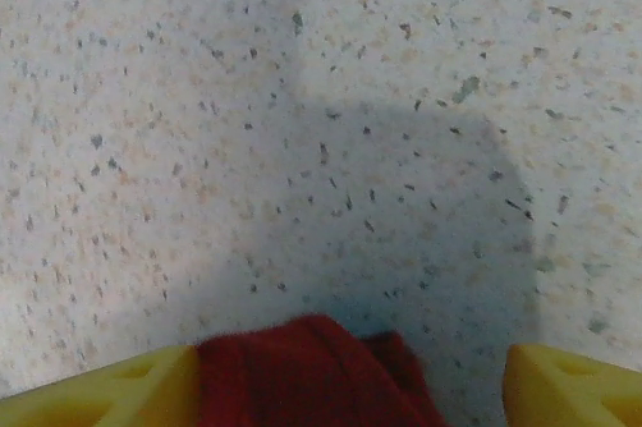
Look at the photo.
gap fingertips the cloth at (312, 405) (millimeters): 13
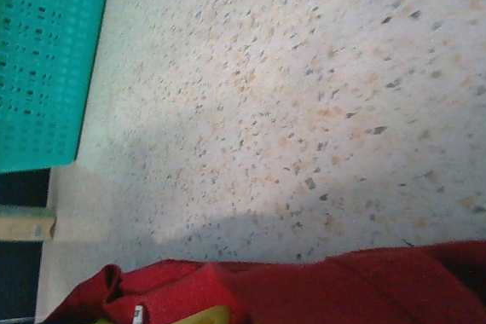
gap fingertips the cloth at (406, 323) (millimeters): 45
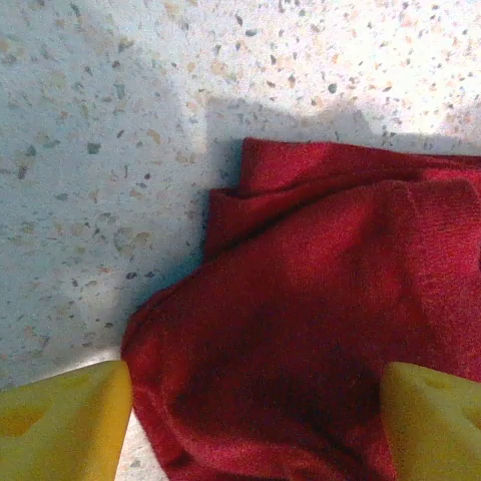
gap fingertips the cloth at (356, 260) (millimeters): 41
